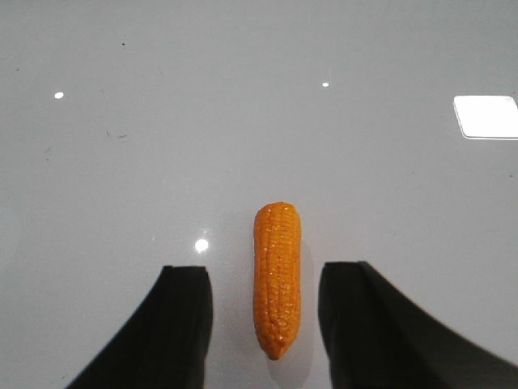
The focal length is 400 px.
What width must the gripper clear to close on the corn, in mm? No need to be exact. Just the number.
37
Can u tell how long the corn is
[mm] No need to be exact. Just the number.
135
